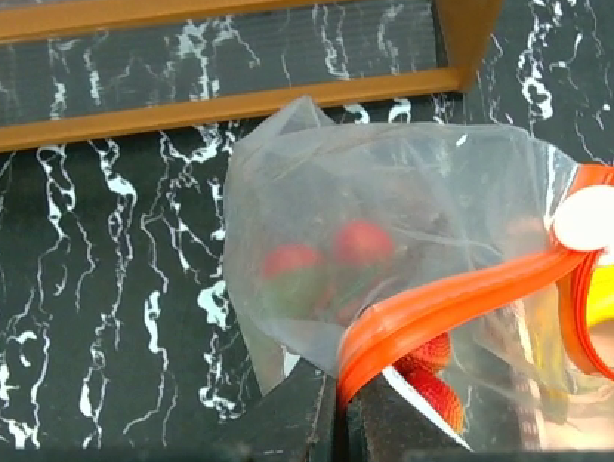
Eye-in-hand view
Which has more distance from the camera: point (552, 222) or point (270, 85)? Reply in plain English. It's point (270, 85).
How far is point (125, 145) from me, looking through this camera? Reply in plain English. The depth is 21.6 inches.
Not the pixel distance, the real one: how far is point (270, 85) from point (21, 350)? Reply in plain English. Around 12.5 inches, point to point.
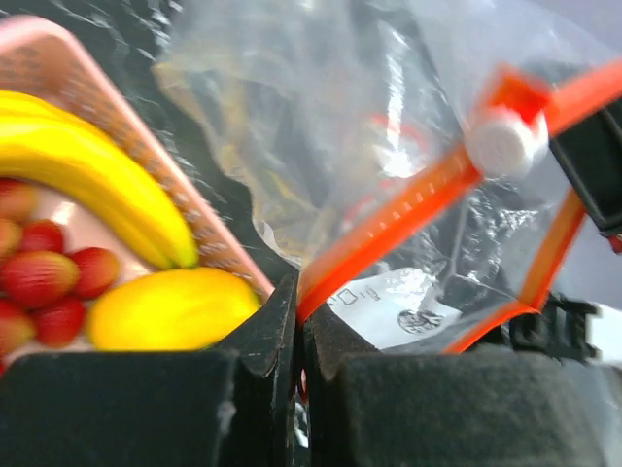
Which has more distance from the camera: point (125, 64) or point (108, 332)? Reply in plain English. It's point (125, 64).
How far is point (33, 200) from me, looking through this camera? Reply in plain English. The depth is 9.9 inches.
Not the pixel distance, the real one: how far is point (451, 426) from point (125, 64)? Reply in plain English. Around 14.6 inches, point to point.
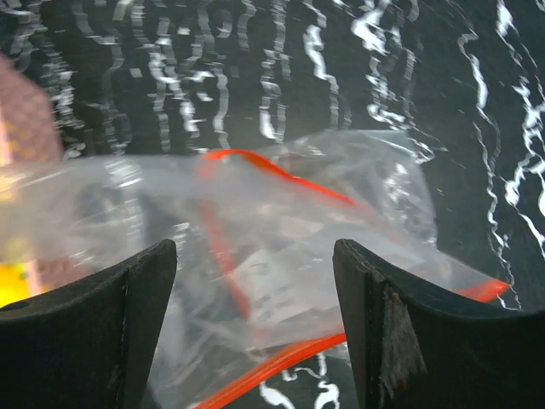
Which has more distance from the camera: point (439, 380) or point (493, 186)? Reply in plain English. It's point (493, 186).
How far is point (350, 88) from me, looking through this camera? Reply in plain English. The depth is 12.0 inches.
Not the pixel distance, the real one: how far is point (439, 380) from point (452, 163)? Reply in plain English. Around 10.8 inches, point to point.
